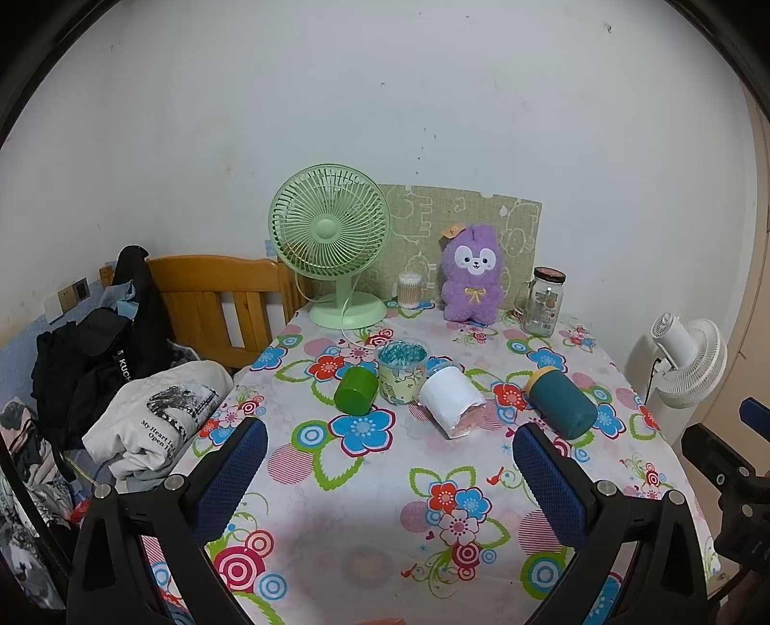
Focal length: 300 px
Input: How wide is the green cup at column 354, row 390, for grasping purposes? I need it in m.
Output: 0.049 m.
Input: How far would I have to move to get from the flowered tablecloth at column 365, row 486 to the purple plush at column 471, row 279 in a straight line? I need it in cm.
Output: 46.9 cm.
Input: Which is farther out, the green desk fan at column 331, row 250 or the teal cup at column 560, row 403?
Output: The green desk fan.
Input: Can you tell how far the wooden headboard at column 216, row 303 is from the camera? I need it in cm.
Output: 78.5 cm.
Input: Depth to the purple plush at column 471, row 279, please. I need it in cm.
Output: 60.6 cm.
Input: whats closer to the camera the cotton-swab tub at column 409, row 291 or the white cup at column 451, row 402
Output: The white cup.
